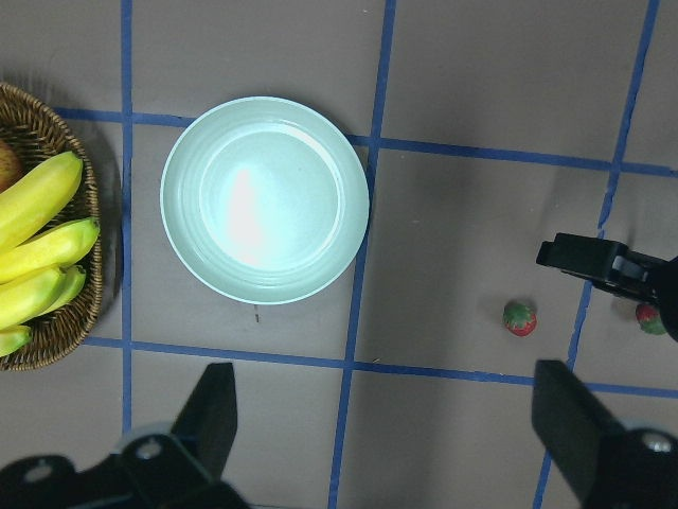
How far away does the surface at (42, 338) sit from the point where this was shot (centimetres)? Roughly 49.5 centimetres.
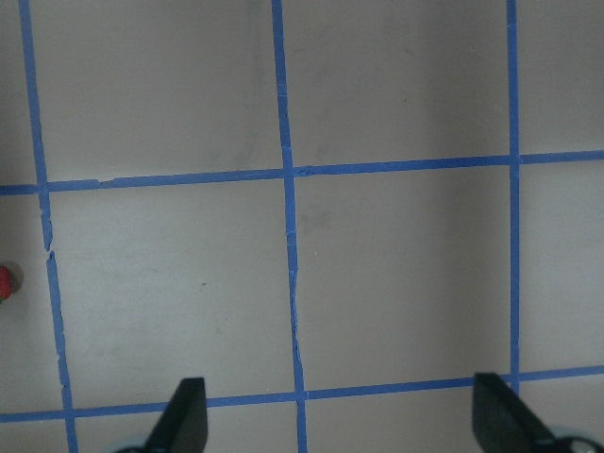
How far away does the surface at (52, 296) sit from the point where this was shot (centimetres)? Roughly 44.4 centimetres.
